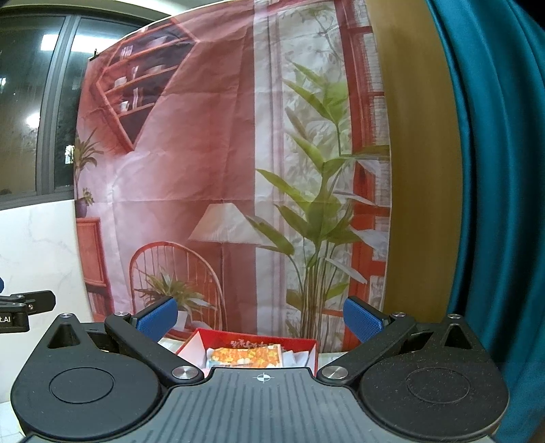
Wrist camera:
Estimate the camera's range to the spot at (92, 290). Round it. around 100 cm
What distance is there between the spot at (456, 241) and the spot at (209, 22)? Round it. around 116 cm
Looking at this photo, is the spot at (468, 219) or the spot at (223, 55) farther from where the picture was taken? the spot at (223, 55)
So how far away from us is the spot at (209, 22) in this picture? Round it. around 68 cm
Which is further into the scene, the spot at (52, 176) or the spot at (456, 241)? the spot at (52, 176)
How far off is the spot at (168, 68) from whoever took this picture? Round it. around 75 cm
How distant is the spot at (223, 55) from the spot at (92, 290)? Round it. around 114 cm
